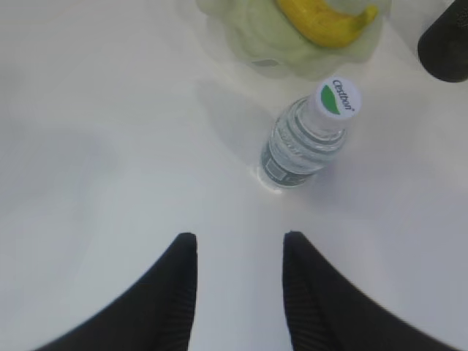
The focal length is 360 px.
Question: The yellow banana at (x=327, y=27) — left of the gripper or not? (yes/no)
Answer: No

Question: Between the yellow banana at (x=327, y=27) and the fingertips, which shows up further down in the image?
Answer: The fingertips

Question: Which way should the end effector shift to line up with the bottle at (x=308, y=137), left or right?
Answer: Right

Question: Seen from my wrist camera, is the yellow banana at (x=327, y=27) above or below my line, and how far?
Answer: 7.0 cm up

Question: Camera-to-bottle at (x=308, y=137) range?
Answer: Roughly 27.1 cm

